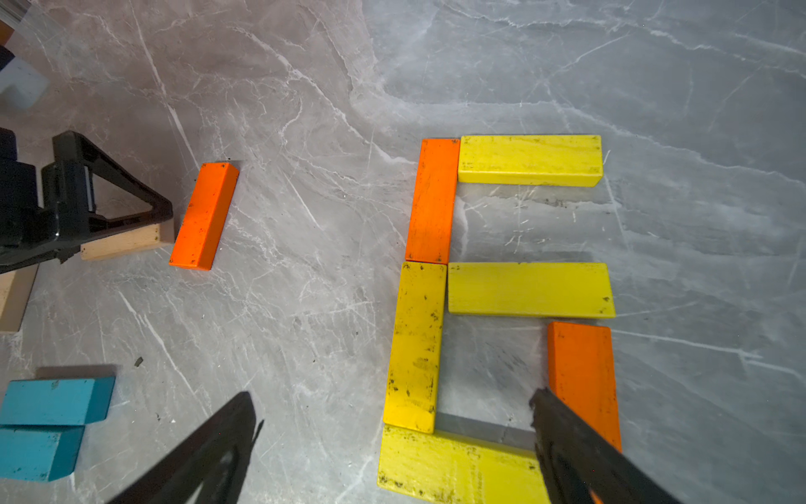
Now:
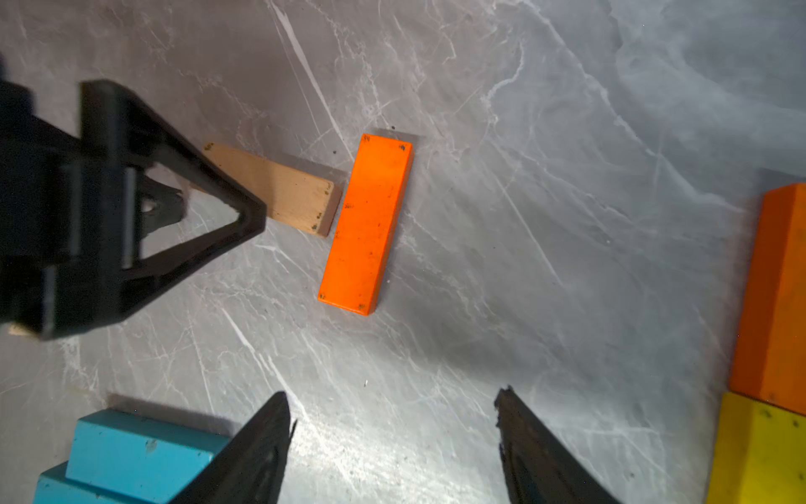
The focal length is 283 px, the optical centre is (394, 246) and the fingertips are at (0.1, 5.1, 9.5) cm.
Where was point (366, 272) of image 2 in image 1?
[197, 240]
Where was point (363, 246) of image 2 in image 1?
[197, 226]
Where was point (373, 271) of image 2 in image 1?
[201, 239]
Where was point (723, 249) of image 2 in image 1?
[405, 185]
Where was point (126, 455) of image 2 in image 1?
[38, 396]
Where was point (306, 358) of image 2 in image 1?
[168, 310]
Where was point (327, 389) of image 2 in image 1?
[179, 327]
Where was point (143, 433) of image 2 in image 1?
[51, 379]
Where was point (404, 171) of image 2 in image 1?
[223, 178]
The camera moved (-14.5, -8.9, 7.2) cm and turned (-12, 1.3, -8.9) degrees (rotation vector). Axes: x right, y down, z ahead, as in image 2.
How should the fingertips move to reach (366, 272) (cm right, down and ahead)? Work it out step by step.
Match in image 1: (197, 240)
Lens distortion: small
Corrected for the turn = (197, 240) rotated by (12, -1.3, 8.9) degrees = (188, 146)
Disparity in x = 188 - 366 = -178 px
Pixels from centre = 188 - 394 = -206 px
Depth = (focal length * move right - pixels from centre * move ahead) / disparity = (283 * (-14.5) - (-206) * 7.2) / (-178) = (-4103.5 - (-1483.2)) / (-178) = -2620.3 / (-178) = 14.7 cm
Right of the camera ≈ -1.5 cm
Down from the camera ≈ 1.2 cm
Offset = (right, down, depth) - fingertips = (-1.5, 1.2, 14.7) - (0.1, 5.1, 9.5) = (-1.6, -3.9, 5.2) cm
Between the fingers? no
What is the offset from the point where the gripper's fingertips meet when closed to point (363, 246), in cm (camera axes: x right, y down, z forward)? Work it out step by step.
Match in image 1: (197, 226)
Lens distortion: small
Corrected for the turn = (197, 226) rotated by (12, -1.3, 8.9) degrees = (188, 130)
Disparity in x = 188 - 363 = -175 px
Pixels from centre = 188 - 394 = -206 px
Depth = (focal length * move right - pixels from centre * move ahead) / disparity = (283 * (-14.5) - (-206) * 7.2) / (-175) = (-4103.5 - (-1483.2)) / (-175) = -2620.3 / (-175) = 15.0 cm
Right of the camera = (x - centre x) * depth / focal length = (363 - 394) * 15.0 / 283 = -1.6 cm
Down from the camera = (y - centre y) * depth / focal length = (246 - 246) * 15.0 / 283 = 0.0 cm
Offset = (right, down, depth) - fingertips = (-1.6, 0.0, 15.0) - (0.1, 5.1, 9.5) = (-1.7, -5.1, 5.5) cm
Between the fingers? no
